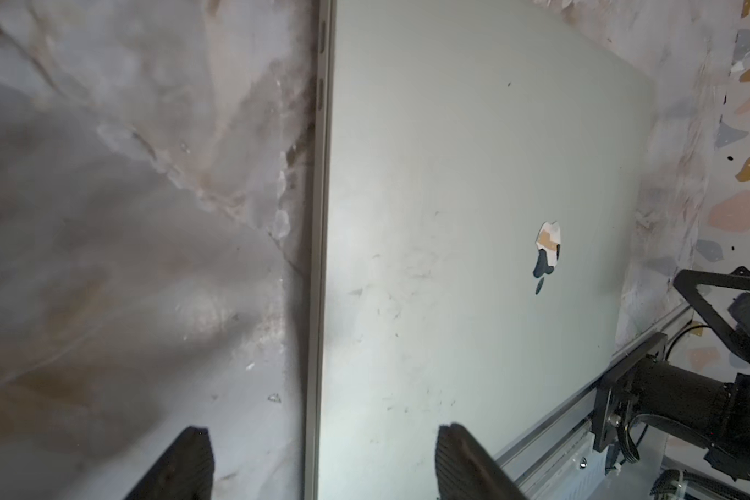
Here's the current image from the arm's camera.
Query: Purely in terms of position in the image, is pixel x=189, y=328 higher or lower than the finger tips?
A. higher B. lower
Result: A.
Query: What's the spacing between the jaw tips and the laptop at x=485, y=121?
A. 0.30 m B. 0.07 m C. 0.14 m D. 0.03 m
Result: C.
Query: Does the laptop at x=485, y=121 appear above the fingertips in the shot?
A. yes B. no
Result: A.
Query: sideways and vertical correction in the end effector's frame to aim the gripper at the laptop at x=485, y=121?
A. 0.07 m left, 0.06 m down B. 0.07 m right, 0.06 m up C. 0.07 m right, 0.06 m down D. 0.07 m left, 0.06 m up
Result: B.
